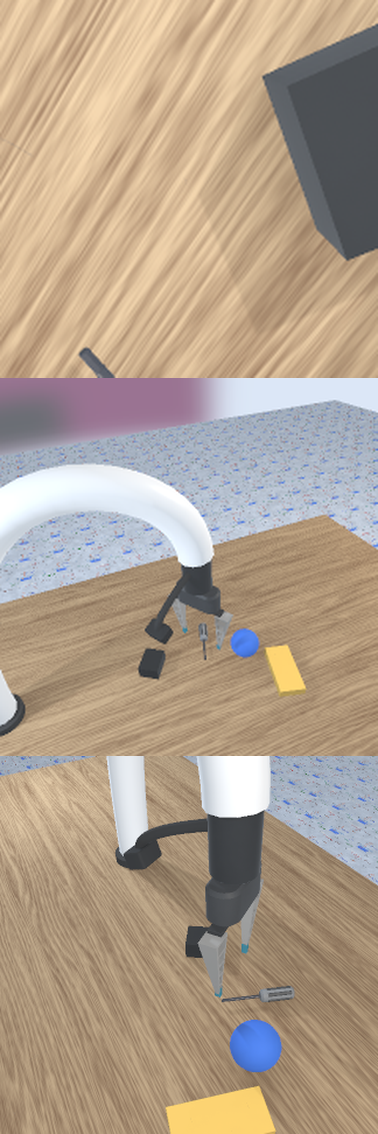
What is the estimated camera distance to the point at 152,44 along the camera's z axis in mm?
204

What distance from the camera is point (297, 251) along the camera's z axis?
23.1 cm

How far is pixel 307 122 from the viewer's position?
18.6cm

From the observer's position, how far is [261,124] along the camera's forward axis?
0.216 m
